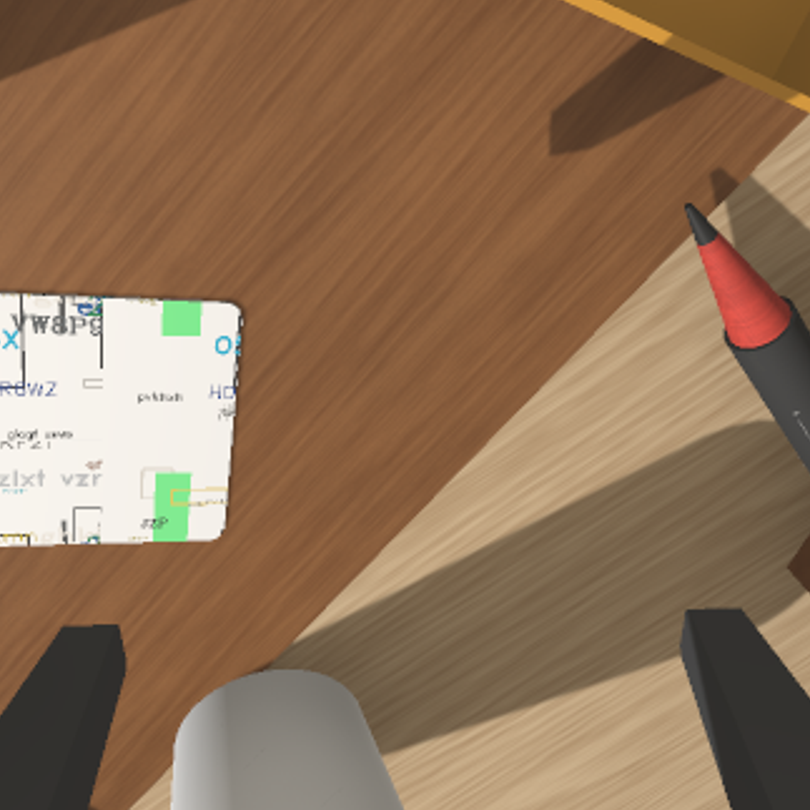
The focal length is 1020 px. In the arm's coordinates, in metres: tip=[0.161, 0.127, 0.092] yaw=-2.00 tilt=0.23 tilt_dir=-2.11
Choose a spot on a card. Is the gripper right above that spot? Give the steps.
Card: at (51, 422)
Going straight down, the gripper lands at: (296, 334)
Offset right in the picture ≈ -0.047 m
Offset up in the picture ≈ -0.012 m
Picture right, in the arm's axes = (cos(yaw), sin(yaw)) = (cos(-2.00), sin(-2.00)) = (-0.416, -0.909)
Picture up, in the arm's axes = (-sin(yaw), cos(yaw)) = (0.909, -0.416)
Move = offset right × picture right + offset up × picture up = -0.047 × (-0.416, -0.909) + (-0.012) × (0.909, -0.416) = (0.009, 0.048) m
Goal = tip + move = (0.161, 0.127) + (0.009, 0.048) = (0.170, 0.175) m
Length of the move = √(0.009² + 0.048²) = 0.049 m
Lined up (within 0.02 m)? 0.049 ≥ 0.02, so no
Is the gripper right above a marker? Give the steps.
Marker: at (793, 379)
Going straight down, the gripper lands at: (296, 334)
Offset right in the picture ≈ 0.100 m
Offset up in the picture ≈ -0.017 m
Picture right, in the arm's axes = (cos(yaw), sin(yaw)) = (cos(-2.00), sin(-2.00)) = (-0.416, -0.909)
Picture up, in the arm's axes = (-sin(yaw), cos(yaw)) = (0.909, -0.416)
Move = offset right × picture right + offset up × picture up = 0.100 × (-0.416, -0.909) + (-0.017) × (0.909, -0.416) = (-0.057, -0.084) m
Goal = tip + move = (0.161, 0.127) + (-0.057, -0.084) = (0.104, 0.043) m
Length of the move = √((-0.057)² + (-0.084)²) = 0.102 m
Lined up (within 0.02 m)? 0.102 ≥ 0.02, so no
